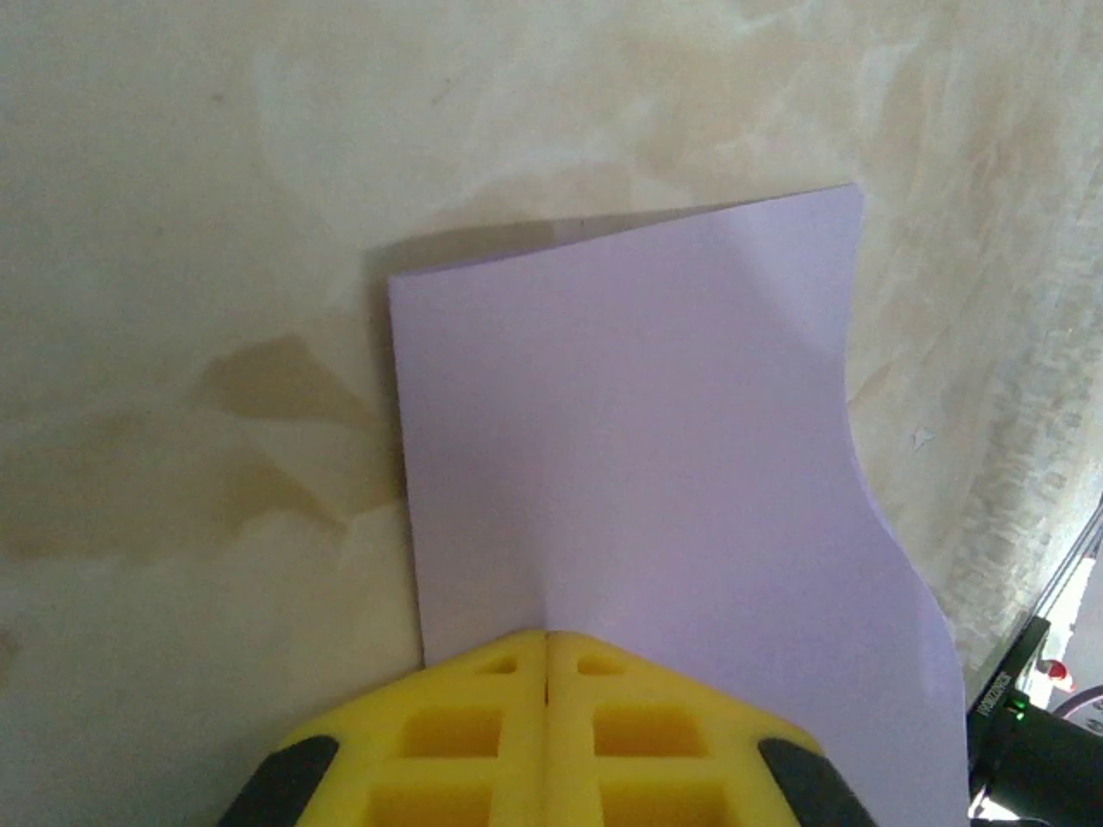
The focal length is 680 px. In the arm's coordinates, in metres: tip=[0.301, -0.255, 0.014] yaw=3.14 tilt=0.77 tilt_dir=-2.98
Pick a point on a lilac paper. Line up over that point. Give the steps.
Lilac paper: pixel (633, 474)
Spot straight below the gripper: (538, 661)
Error right in the image ≈ 0.014 m
Error up in the image ≈ 0.025 m
Image right, in the arm's axes = (cos(yaw), sin(yaw)) = (cos(3.14), sin(3.14)) = (-1.000, 0.002)
Image up, in the arm's axes = (-sin(yaw), cos(yaw)) = (-0.002, -1.000)
Move = error right * image right + error up * image up = 0.014 * (-1.000, 0.002) + 0.025 * (-0.002, -1.000) = (-0.014, -0.025) m
Target = tip + move = (0.301, -0.255) + (-0.014, -0.025) = (0.287, -0.280) m
Distance to move = sqrt((-0.014)^2 + (-0.025)^2) = 0.029 m
Already lined up (within 0.02 m)? 0.029 >= 0.02, so no
